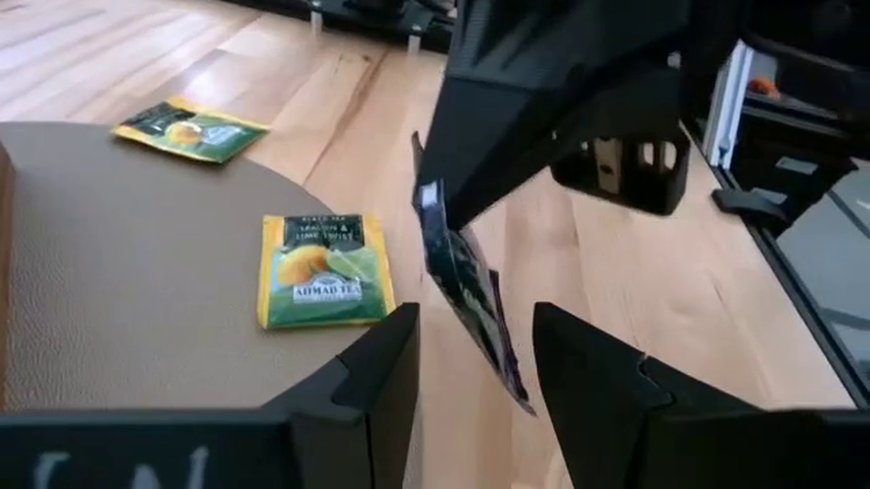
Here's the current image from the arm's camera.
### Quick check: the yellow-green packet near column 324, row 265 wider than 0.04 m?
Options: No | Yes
Yes

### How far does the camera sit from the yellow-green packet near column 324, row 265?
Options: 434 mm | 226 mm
226 mm

